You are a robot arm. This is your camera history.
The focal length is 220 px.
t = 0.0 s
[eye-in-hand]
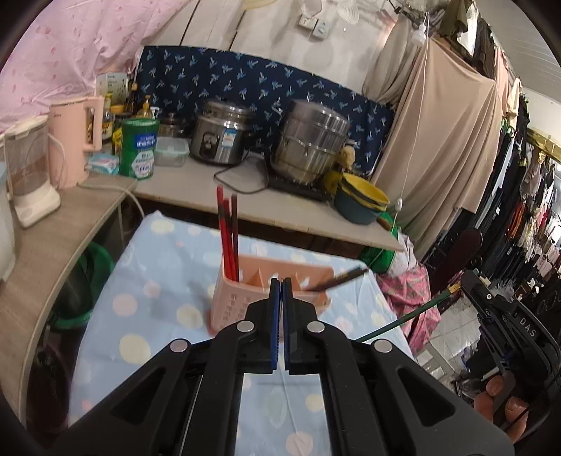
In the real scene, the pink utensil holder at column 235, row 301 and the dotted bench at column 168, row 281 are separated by 0.181 m, point to point.
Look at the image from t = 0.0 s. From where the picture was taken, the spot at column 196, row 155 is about 0.803 m away.
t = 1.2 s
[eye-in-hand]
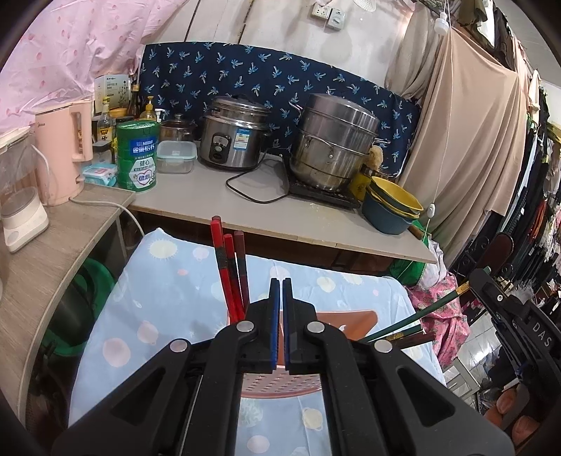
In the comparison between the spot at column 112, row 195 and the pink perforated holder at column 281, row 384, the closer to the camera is the pink perforated holder at column 281, row 384.
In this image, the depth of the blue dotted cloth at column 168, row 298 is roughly 0.314 m.
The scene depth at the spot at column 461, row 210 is 0.943 m.
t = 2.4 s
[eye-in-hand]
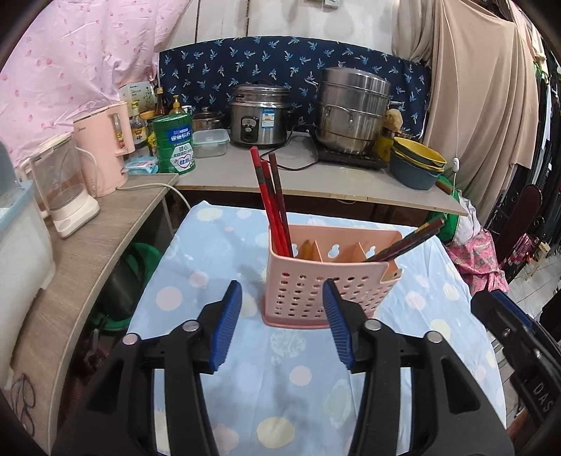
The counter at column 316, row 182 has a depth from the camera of 0.627 m.
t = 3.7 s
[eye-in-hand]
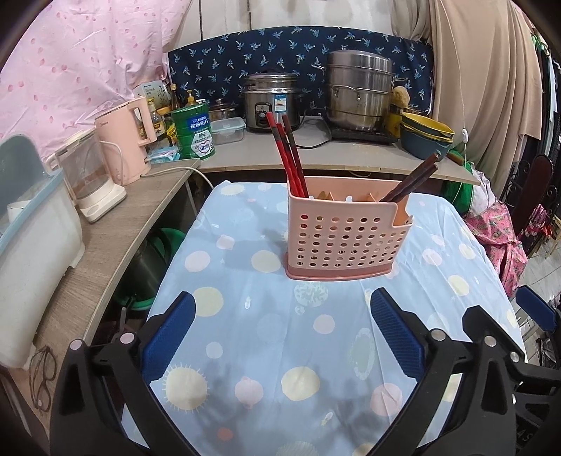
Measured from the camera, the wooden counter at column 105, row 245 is 0.333 m away.
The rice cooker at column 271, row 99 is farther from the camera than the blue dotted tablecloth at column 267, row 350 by 0.493 m.
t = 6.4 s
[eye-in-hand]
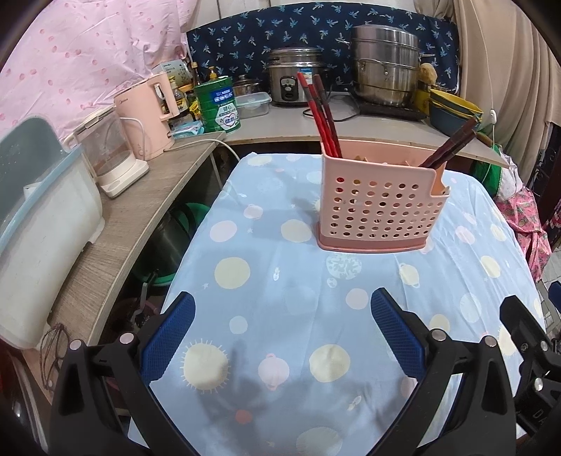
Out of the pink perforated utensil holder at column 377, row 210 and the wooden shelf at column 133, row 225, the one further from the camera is the wooden shelf.
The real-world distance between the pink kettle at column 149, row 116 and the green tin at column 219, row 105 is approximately 0.220 m.
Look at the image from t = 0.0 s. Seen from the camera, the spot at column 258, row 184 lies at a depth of 0.832 m.
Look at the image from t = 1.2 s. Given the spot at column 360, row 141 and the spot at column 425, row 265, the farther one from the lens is the spot at column 425, row 265.
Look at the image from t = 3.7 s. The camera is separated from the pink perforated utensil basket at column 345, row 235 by 0.277 m.
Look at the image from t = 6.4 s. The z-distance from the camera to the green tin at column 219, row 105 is 0.573 m.
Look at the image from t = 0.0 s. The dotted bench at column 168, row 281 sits 0.364 m from the camera.
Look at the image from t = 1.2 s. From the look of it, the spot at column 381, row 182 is 0.799 m from the camera.
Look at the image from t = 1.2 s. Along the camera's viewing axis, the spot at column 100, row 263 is 0.483 m out.
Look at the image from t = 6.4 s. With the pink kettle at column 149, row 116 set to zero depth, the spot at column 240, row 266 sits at -0.169 m.
